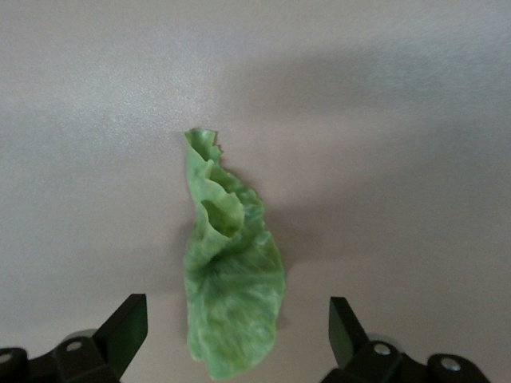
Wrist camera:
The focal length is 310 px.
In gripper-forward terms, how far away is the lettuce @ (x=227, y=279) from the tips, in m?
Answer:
0.036
